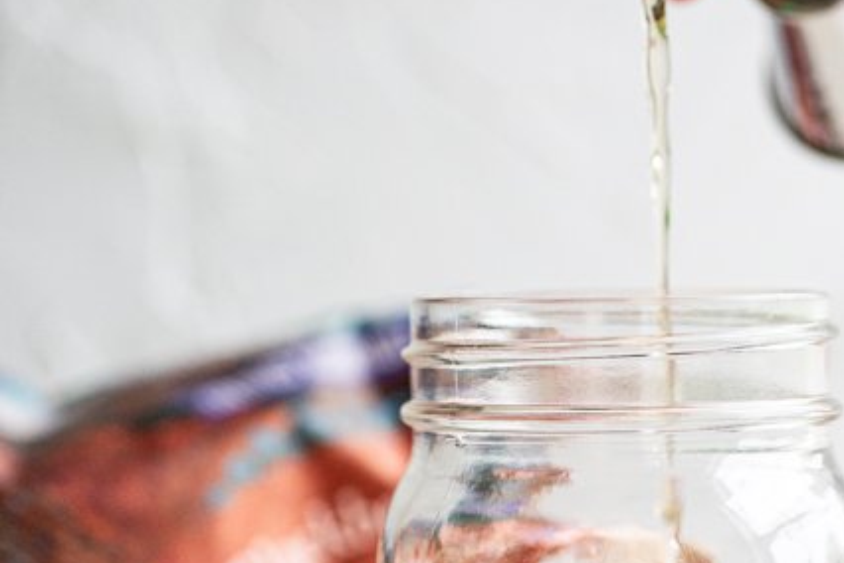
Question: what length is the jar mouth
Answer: 66 millimetres

